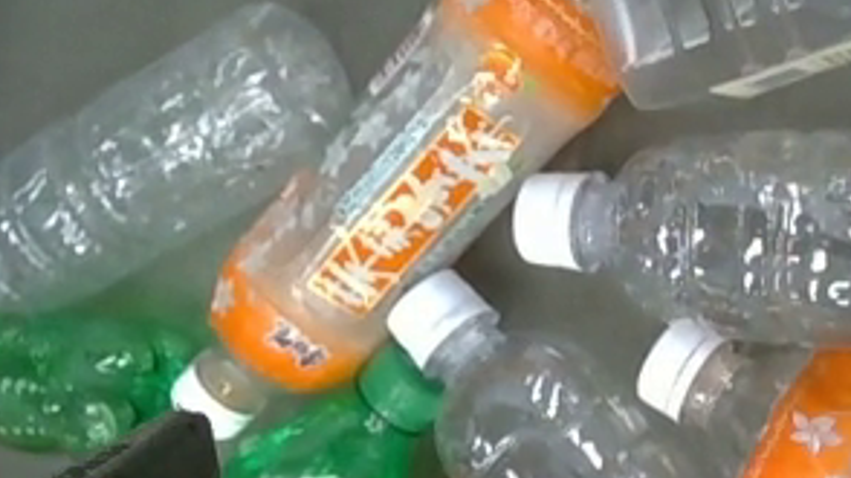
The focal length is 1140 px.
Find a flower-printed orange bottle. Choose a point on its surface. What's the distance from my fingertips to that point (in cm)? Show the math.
Where the fingertips would meet: at (552, 436), depth: about 14.9 cm
Flower-printed orange bottle: at (502, 70), depth: about 33.8 cm
Ahead = object depth - fingertip depth = 33.8 - 14.9 = 18.9 cm
Right of the fingertips: about -2.0 cm
Down from the fingertips: about -8.3 cm
Distance = sqrt(ahead^2 + right^2 + down^2) = sqrt(18.9^2 + (-2.0)^2 + (-8.3)^2) = 20.7 cm
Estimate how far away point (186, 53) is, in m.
0.391
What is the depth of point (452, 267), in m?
0.418
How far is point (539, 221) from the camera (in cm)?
35.9
